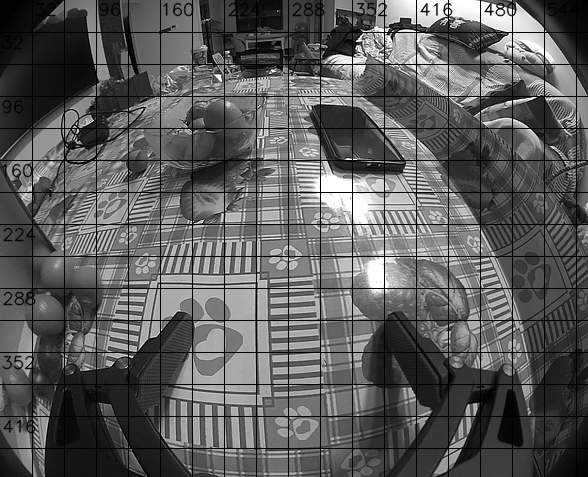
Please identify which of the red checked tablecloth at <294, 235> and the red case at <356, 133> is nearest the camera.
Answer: the red checked tablecloth
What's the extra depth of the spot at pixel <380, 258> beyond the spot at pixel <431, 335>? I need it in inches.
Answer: roughly 1.2in
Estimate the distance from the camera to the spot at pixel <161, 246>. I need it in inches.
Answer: roughly 5.6in
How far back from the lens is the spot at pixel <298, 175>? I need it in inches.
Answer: roughly 7.2in
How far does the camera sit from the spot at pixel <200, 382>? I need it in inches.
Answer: roughly 3.7in
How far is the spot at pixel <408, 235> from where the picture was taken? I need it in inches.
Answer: roughly 5.8in
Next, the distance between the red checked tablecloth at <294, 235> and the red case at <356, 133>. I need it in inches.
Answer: roughly 6.1in
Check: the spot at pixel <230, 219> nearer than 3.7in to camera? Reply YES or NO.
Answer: NO
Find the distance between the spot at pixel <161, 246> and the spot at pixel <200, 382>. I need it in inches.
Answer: roughly 3.8in
